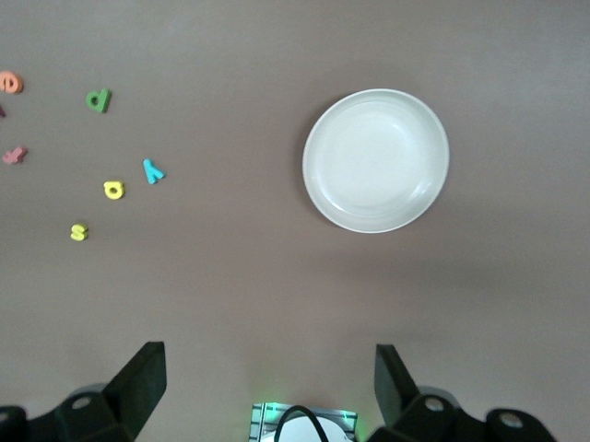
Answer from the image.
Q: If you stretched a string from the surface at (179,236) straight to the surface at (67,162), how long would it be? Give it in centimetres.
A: 18.8
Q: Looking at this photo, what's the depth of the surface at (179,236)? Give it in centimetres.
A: 54.8
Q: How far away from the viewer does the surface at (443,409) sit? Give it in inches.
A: 4.0
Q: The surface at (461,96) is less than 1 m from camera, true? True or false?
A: True.
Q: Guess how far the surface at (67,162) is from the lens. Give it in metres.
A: 0.510
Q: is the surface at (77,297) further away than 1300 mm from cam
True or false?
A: False.
